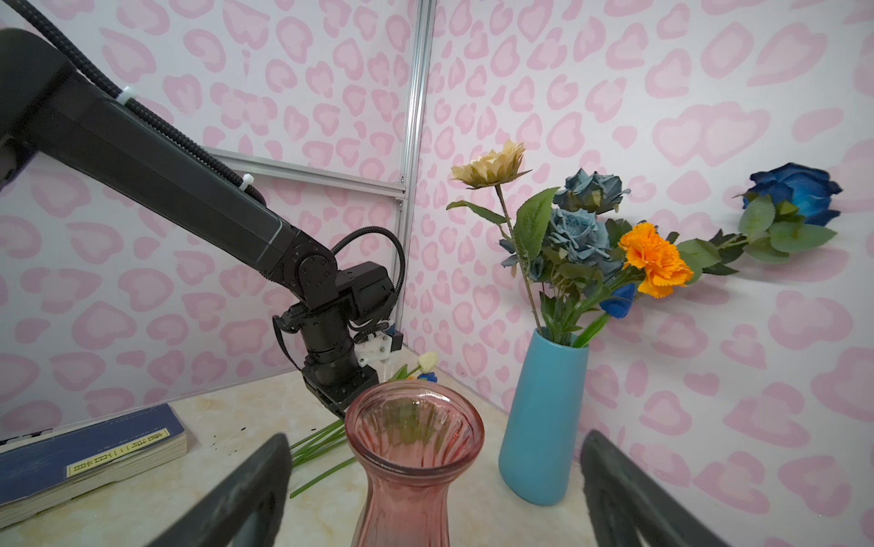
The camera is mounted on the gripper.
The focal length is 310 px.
- How far does the blue vase at (535, 456) sit from the gripper fingertips? Answer in cm. A rough figure will do.
- About 39 centimeters.
- How far does the pink vase at (438, 431) sit from the gripper fingertips? Answer in cm. A rough figure will do.
- About 17 centimeters.
